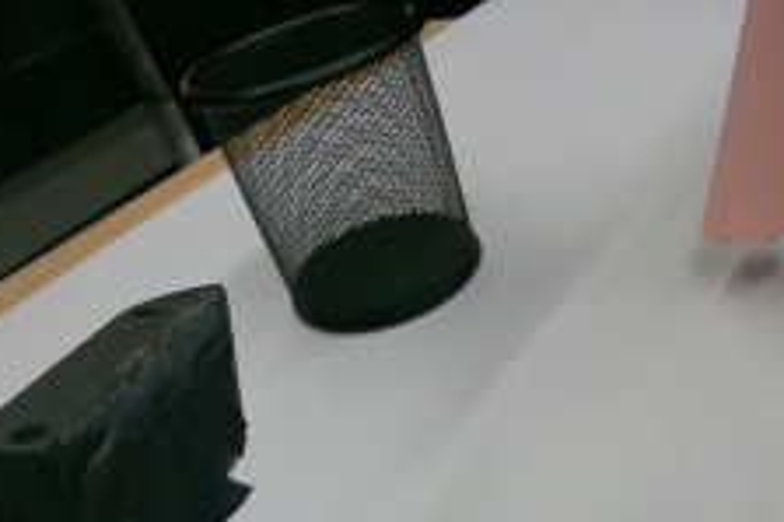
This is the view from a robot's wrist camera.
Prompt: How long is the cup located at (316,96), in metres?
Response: 0.128

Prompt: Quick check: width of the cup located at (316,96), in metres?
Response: 0.076

